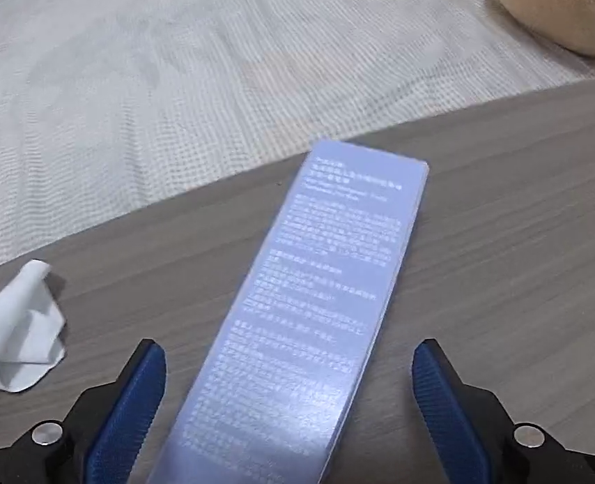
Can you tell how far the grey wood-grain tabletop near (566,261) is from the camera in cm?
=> 15.2cm.
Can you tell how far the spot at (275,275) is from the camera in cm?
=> 13.0cm.
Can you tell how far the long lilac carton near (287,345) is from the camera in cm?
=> 11.8cm.
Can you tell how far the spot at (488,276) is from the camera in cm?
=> 15.4cm.
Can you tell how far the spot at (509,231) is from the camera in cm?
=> 16.3cm.
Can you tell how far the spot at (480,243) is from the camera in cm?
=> 16.2cm.
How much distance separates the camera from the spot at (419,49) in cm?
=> 39.2cm.
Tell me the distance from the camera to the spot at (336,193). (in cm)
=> 14.3cm.
